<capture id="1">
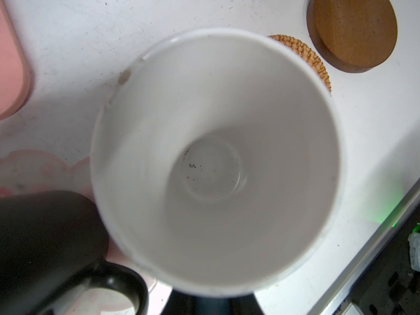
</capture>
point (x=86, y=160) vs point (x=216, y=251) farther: Point (x=86, y=160).
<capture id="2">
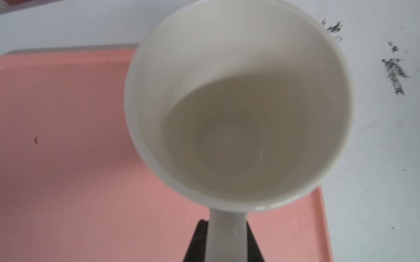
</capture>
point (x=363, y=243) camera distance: 208 mm.
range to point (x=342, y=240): 209 mm.
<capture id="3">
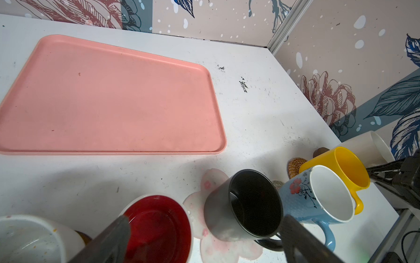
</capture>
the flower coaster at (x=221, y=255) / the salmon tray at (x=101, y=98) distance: 341 mm.
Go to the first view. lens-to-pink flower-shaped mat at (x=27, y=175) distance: 145 mm.
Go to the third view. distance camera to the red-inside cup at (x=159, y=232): 225 mm.
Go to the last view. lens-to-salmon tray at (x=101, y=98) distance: 306 mm.
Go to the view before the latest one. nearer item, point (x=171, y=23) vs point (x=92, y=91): Point (x=171, y=23).
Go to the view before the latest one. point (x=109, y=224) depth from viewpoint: 220 mm.
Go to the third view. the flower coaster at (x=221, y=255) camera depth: 251 mm.
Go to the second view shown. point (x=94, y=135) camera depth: 237 mm.
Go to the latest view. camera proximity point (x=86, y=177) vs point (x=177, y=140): Point (x=86, y=177).
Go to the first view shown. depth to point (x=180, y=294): 65 mm.
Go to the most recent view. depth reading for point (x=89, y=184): 232 mm.
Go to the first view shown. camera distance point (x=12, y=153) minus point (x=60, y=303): 59 mm.
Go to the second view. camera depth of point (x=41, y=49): 264 mm.
